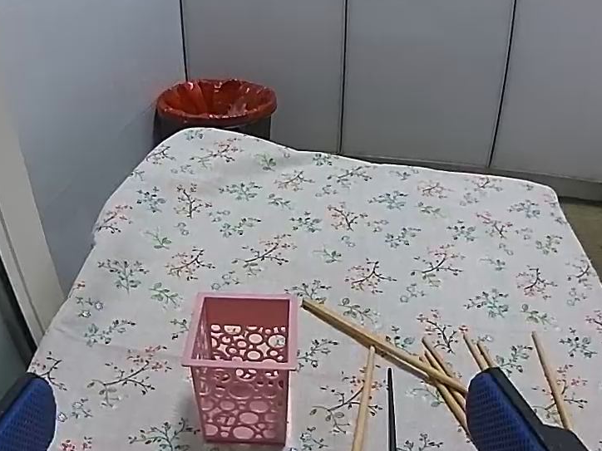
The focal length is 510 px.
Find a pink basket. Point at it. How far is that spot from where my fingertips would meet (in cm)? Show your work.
Where the fingertips would meet: pixel (260, 369), depth: about 13.1 cm
Pink basket: pixel (240, 340), depth: about 39.7 cm
Ahead = object depth - fingertip depth = 39.7 - 13.1 = 26.6 cm
Right of the fingertips: about -1.6 cm
Down from the fingertips: about 4.8 cm
Distance = sqrt(ahead^2 + right^2 + down^2) = sqrt(26.6^2 + (-1.6)^2 + 4.8^2) = 27.1 cm
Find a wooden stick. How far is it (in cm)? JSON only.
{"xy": [361, 415], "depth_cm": 40.2}
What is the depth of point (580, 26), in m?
0.978
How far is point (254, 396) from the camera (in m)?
0.354
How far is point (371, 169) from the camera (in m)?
0.739
